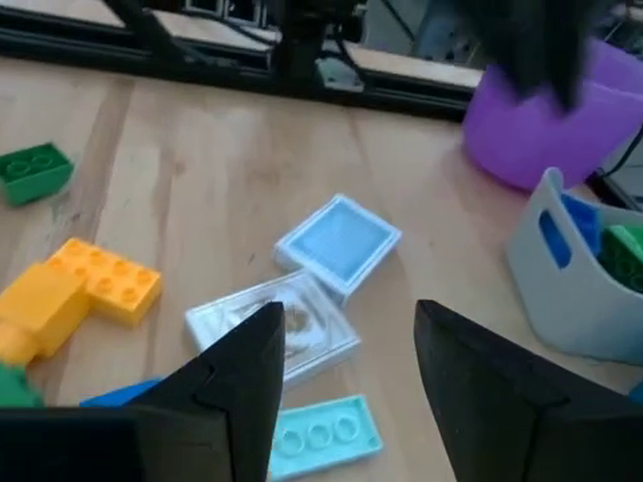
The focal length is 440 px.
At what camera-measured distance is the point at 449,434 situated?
0.282 ft

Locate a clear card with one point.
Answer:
(315,326)

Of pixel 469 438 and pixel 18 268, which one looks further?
pixel 18 268

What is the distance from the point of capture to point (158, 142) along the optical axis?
386mm

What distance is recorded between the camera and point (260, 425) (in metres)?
0.077

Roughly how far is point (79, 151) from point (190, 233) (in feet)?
0.413

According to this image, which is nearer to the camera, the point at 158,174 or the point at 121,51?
the point at 158,174

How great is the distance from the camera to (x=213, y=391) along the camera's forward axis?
0.199 ft

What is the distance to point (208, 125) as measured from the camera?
1.390 feet

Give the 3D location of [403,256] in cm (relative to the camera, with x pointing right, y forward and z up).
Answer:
(6.9, 36.8, -1.3)

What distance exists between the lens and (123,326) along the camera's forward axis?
0.259 metres

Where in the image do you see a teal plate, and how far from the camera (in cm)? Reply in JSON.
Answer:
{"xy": [327, 435], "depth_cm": 23.5}

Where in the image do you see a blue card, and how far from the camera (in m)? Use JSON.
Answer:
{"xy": [338, 244], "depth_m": 0.329}

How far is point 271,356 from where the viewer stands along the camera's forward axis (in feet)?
0.273

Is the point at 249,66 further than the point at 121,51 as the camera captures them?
Yes

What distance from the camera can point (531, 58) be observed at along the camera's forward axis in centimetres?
22.1

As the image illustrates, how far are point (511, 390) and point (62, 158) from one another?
33.9cm

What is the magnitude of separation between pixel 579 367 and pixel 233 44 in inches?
19.25

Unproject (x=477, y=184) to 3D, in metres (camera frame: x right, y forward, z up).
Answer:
(0.170, 0.479, 0.062)

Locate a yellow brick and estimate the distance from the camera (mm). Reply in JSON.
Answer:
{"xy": [78, 295], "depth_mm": 237}

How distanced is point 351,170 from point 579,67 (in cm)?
22.2
